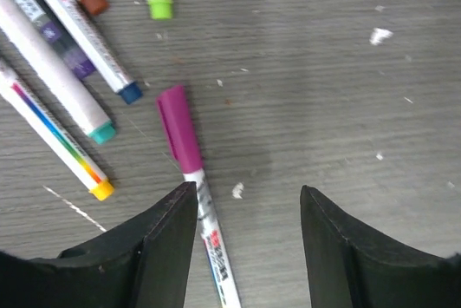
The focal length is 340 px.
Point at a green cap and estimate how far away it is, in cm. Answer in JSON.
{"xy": [105, 133], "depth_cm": 15.8}
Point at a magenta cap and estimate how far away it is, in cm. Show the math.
Pixel: (174, 111)
Opposite edges: (168, 89), (189, 172)
Apparent size = √((189 - 168)² + (172 - 89)²) = 86 px
Physical size ≈ 4.1 cm
Depth = focal length × physical size / apparent size = 340 × 4.1 / 86 = 16.2 cm
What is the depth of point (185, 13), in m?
0.15
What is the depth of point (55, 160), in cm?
16.6
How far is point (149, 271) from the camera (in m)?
0.08
